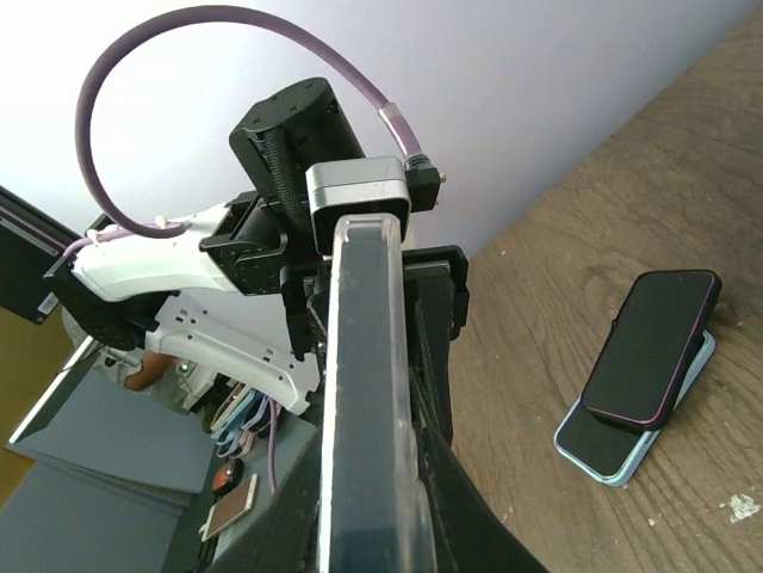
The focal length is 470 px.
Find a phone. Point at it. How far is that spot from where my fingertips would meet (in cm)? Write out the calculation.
Where the fingertips would meet: pixel (386, 454), depth ≈ 9.5 cm
Phone: pixel (632, 388), depth ≈ 38.4 cm
Ahead = object depth - fingertip depth = 38.4 - 9.5 = 28.9 cm
Right of the fingertips ≈ 20.9 cm
Down from the fingertips ≈ 5.0 cm
Distance = sqrt(ahead^2 + right^2 + down^2) = sqrt(28.9^2 + 20.9^2 + 5.0^2) = 36.0 cm
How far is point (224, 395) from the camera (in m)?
1.476
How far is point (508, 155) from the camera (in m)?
0.746
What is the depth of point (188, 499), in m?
3.389
